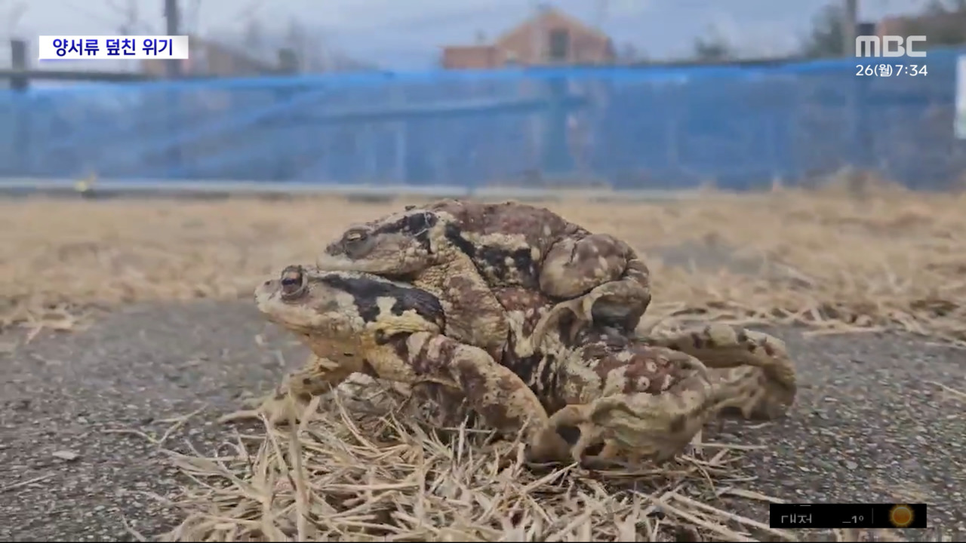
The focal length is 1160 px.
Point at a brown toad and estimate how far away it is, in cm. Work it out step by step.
Pixel: (507, 394)
Opposite edges: (259, 305), (708, 418)
Span in the image = √((708 − 259)² + (418 − 305)²) = 463 px
Real span ≈ 9.7 cm
Distance = focal length × real span / span in the image = 1160 × 9.7 / 463 = 24.3 cm
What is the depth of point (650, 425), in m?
0.23
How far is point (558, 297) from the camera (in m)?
0.25
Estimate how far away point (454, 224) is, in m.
0.25
